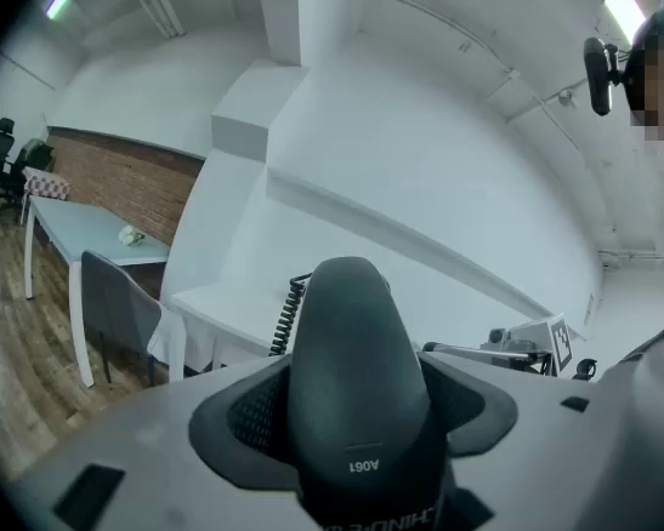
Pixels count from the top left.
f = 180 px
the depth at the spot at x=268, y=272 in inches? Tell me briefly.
46.9 inches, roughly.
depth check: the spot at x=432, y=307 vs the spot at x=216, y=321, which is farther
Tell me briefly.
The spot at x=432, y=307 is the farther one.
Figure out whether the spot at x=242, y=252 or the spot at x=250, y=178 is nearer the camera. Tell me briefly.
Going with the spot at x=250, y=178.
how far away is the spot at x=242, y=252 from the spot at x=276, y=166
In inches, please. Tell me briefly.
About 22.6 inches, straight-line.
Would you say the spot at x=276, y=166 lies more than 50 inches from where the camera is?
No.
